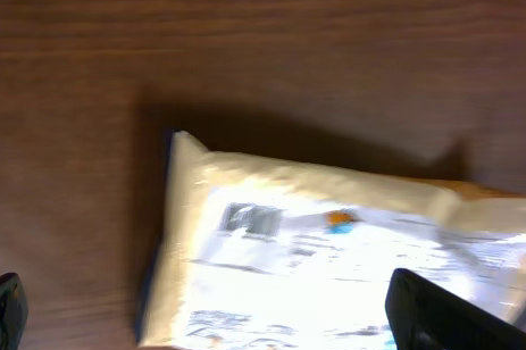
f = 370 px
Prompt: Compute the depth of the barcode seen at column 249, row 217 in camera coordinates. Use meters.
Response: 0.173 meters from the camera.

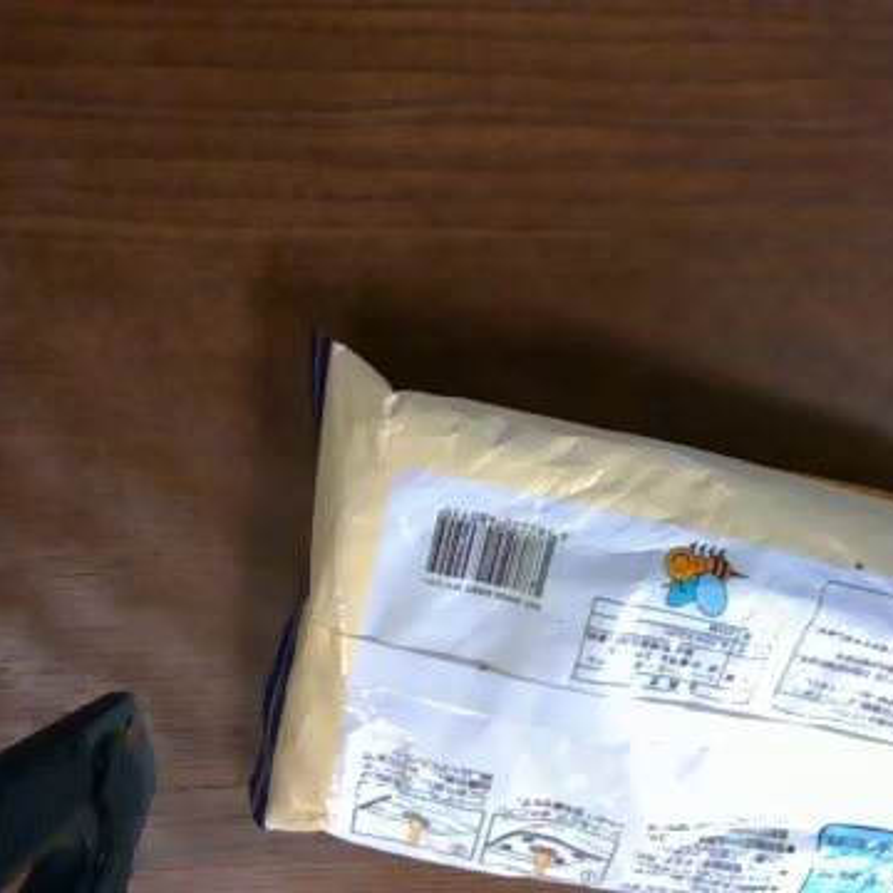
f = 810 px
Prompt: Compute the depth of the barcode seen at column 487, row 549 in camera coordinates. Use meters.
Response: 0.165 meters from the camera.

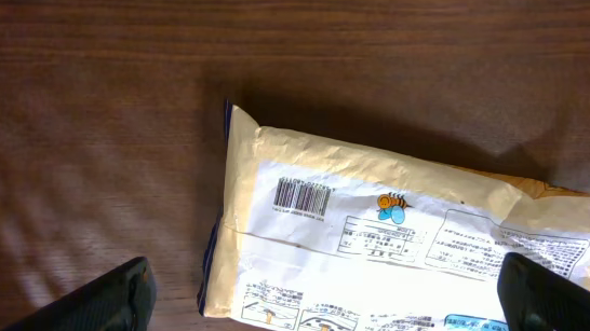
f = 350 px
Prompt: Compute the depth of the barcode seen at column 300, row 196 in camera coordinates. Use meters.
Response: 0.167 meters from the camera.

